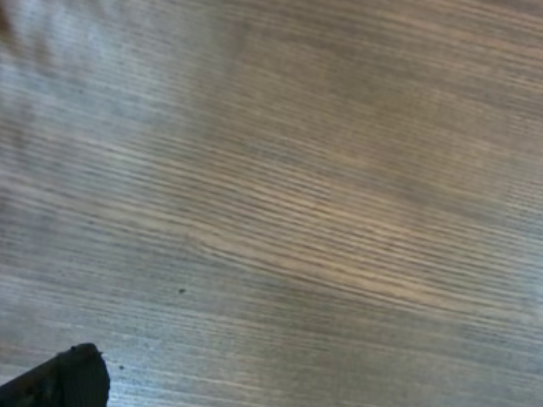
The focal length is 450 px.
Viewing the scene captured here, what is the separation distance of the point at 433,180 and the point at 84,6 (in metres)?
0.165

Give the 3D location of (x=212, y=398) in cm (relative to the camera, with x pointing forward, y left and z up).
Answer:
(21.3, 2.7, -9.1)

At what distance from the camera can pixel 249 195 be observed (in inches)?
7.89

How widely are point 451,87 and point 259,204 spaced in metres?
0.100

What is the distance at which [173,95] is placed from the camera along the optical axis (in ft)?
0.644

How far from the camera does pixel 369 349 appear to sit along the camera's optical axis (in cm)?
20.7

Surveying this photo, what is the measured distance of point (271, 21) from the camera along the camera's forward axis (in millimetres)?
191

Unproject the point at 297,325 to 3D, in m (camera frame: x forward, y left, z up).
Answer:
(0.207, -0.013, -0.057)

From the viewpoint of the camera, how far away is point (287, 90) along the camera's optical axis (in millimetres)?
194

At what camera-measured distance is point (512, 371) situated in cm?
20.6

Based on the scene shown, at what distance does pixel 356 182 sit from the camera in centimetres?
19.8

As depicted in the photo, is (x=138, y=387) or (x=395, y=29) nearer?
(x=395, y=29)

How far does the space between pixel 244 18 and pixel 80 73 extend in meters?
0.072

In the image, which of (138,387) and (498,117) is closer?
(498,117)

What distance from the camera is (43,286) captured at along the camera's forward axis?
0.209 metres

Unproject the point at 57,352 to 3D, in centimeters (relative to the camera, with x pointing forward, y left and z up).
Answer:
(21.3, 9.5, -6.7)

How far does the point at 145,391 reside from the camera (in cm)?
21.4

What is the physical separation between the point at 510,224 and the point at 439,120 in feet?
0.199

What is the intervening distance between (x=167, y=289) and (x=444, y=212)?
13.1cm

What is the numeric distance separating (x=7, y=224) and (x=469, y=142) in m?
0.205
